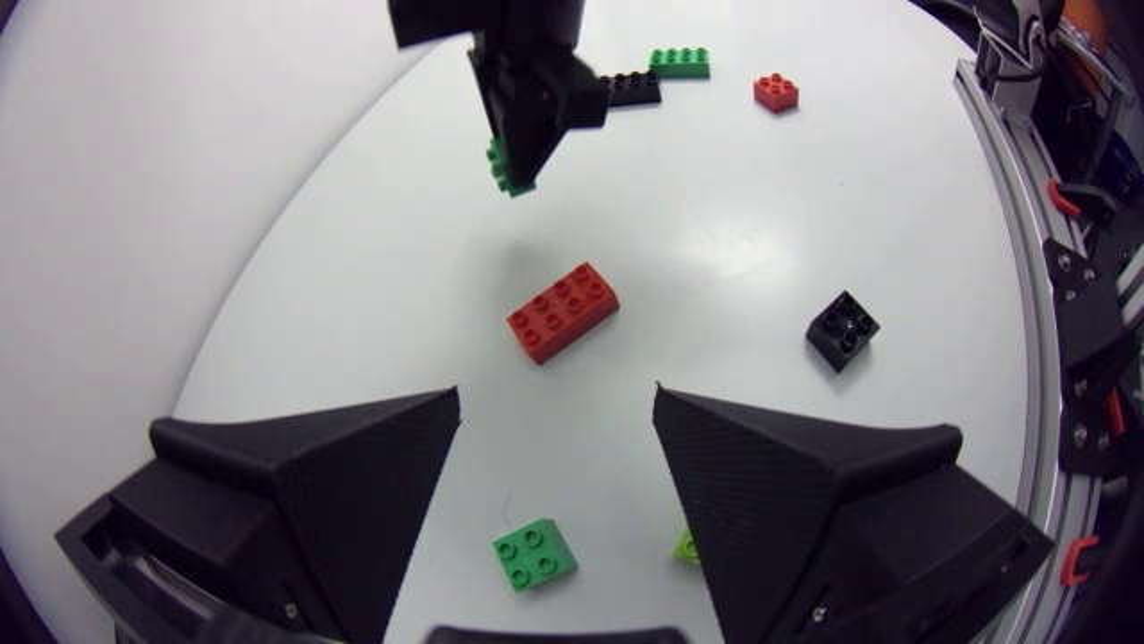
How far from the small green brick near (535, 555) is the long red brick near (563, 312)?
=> Best guess: 14.0 cm.
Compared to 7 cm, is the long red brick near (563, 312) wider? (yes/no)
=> No.
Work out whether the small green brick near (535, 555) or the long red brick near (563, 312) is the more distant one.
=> I'd go with the long red brick.
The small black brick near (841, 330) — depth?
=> It's about 17.8 cm away.
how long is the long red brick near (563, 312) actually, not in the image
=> It comes to about 6.2 cm.
